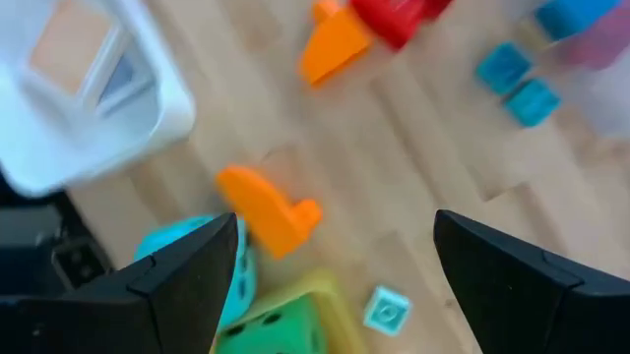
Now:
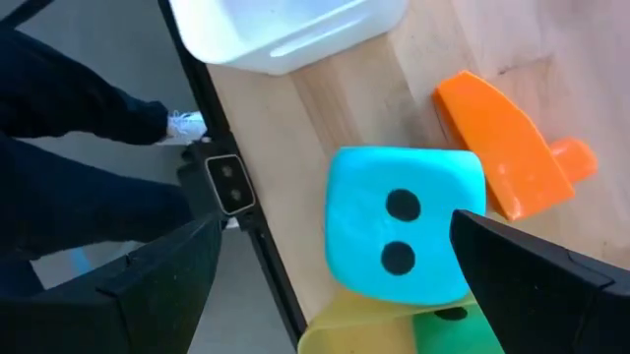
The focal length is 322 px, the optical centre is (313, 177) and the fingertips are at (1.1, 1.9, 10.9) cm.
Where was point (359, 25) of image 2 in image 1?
[159, 142]
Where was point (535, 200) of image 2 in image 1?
[283, 245]
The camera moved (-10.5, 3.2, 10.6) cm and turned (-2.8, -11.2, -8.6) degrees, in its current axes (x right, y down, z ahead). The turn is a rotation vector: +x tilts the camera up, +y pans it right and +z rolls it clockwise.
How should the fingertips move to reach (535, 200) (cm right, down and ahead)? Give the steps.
Match in image 1: (283, 245)
Lens distortion: small
With the camera's turn undone = (283, 245) rotated by (2.8, 11.2, 8.6) degrees = (337, 228)
Shift in x = 337 − 535 = -198 px
Pixels from centre = 337 − 313 = 24 px
Depth = (focal length × move right − pixels from centre × move ahead) / shift = (322 × (-10.5) − 24 × 10.6) / (-198) = (-3381 − 254.4) / (-198) = -3635.4 / (-198) = 18.4 cm
Right of the camera ≈ 12.9 cm
Down from the camera ≈ 1.3 cm
From the fingertips = (right, down, depth) − fingertips = (12.9, 1.3, 18.4) − (1.1, 1.9, 10.9) = (11.8, -0.6, 7.5) cm
If I closed now, would that point be between the fingertips? no
